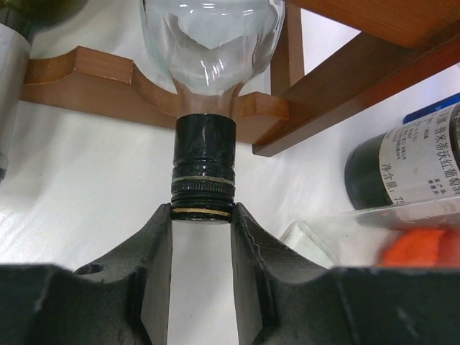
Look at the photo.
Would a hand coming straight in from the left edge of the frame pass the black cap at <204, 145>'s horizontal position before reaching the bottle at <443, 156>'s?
yes

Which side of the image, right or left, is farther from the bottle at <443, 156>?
left

